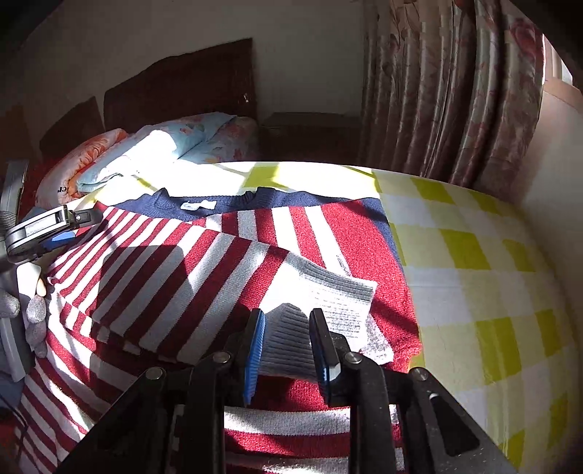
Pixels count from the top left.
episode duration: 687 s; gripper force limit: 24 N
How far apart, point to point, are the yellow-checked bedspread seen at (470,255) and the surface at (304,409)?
8.4in
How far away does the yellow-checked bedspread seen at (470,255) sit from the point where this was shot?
7.0in
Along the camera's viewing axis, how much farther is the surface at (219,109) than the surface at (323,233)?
43.8in
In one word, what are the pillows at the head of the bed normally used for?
Sleeping
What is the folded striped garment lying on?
It is lying on a bed with a checked cover.
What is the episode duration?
The episode duration is 687 s.
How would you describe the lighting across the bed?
Bright sunlight with strong shadows
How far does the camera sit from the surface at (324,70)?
42.7in
